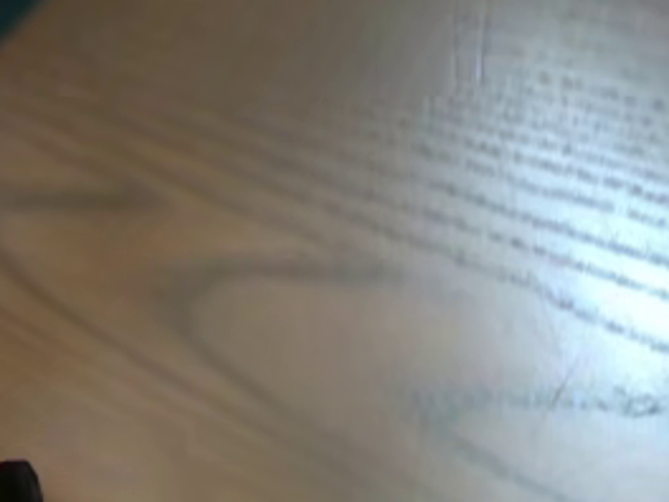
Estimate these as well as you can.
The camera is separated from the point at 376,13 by 195 mm.
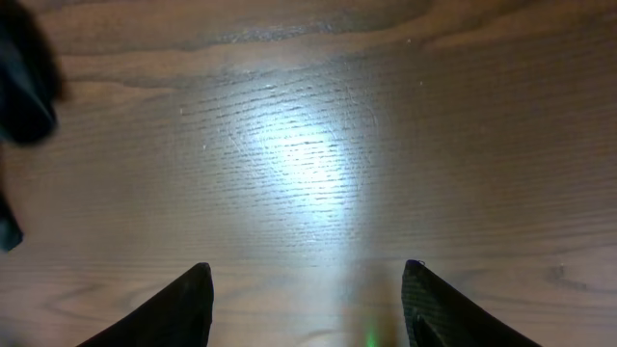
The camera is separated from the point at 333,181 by 209 mm.
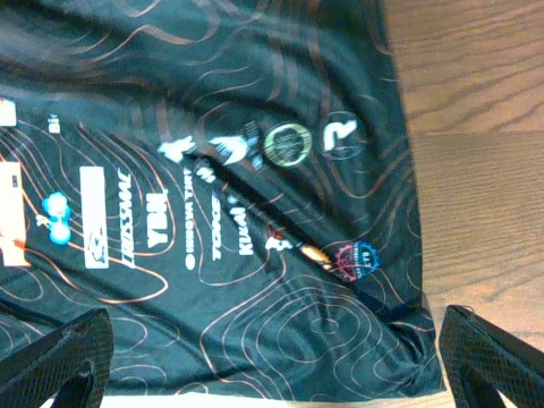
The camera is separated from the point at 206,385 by 377 mm.
